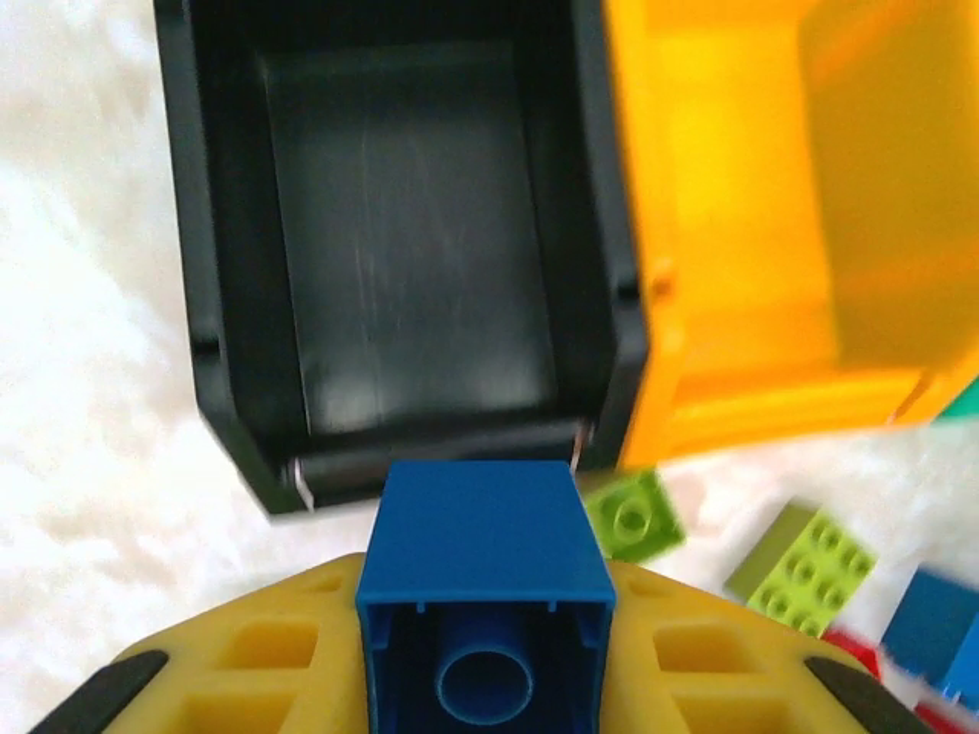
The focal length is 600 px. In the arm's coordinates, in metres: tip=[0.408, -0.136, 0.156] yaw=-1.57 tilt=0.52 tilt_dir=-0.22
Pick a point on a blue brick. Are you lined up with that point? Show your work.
Blue brick: pixel (487, 558)
Going straight down, the gripper lands at: (484, 591)
Offset right in the image ~ -0.002 m
Offset up in the image ~ 0.010 m
Image right, in the arm's axes = (cos(yaw), sin(yaw)) = (cos(-1.57), sin(-1.57)) = (0.001, -1.000)
Image up, in the arm's axes = (-sin(yaw), cos(yaw)) = (1.000, 0.001)
Move = offset right * image right + offset up * image up = -0.002 * (0.001, -1.000) + 0.010 * (1.000, 0.001) = (0.010, 0.002) m
New position = tip + move = (0.408, -0.136) + (0.010, 0.002) = (0.418, -0.134) m
Length of the move = sqrt(0.010**2 + 0.002**2) = 0.010 m
Lined up (within 0.02 m)? 0.010 < 0.02, so yes
